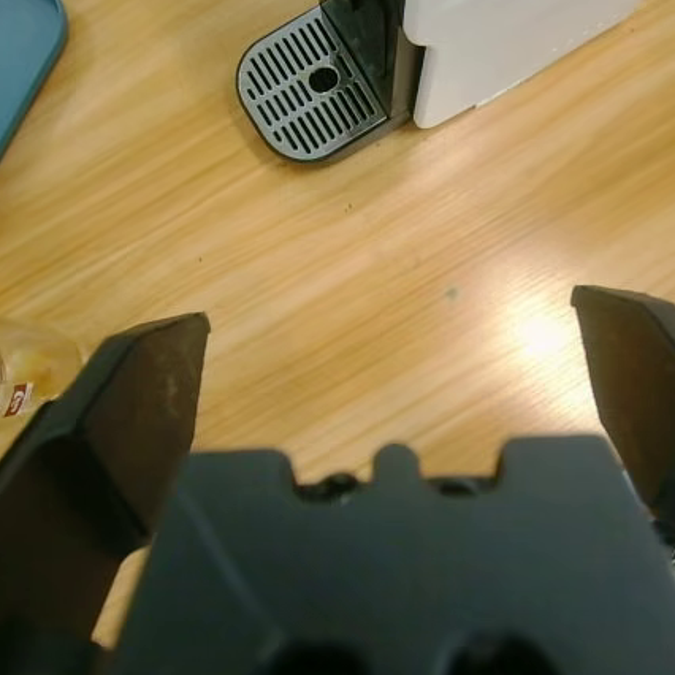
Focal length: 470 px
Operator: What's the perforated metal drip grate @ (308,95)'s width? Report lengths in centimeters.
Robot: ~7.3 cm
